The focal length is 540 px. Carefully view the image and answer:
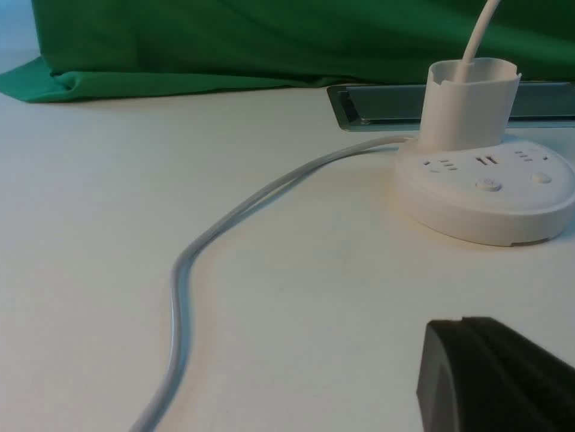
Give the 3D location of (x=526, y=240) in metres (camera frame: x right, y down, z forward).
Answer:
(0.164, 0.017, 0.384)

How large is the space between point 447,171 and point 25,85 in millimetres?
473

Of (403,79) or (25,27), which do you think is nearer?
(403,79)

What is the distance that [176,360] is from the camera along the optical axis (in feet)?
0.957

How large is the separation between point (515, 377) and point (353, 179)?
14.45 inches

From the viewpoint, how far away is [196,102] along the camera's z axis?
582 mm

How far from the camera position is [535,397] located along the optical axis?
88mm

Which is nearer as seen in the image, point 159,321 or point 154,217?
point 159,321

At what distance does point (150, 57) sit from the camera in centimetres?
58.9

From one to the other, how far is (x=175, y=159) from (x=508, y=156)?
0.272m

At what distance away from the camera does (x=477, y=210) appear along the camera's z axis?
37.4 centimetres

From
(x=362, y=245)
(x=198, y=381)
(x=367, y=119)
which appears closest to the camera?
(x=198, y=381)

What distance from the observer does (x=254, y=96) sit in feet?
1.959

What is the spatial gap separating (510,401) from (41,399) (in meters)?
0.251

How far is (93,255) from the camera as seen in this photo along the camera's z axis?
14.36 inches

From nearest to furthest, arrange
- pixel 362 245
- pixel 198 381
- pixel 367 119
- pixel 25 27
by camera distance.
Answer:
pixel 198 381, pixel 362 245, pixel 367 119, pixel 25 27

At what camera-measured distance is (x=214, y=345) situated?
0.994 ft

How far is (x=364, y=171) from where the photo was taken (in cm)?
46.7

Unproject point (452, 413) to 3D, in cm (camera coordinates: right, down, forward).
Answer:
(2.5, 3.0, 8.4)

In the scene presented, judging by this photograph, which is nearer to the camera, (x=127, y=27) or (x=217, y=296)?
(x=217, y=296)

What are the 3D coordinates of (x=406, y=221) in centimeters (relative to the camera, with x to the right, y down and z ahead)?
(8.9, 0.4, 40.9)

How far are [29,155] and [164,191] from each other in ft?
0.468

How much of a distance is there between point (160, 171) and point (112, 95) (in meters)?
0.172
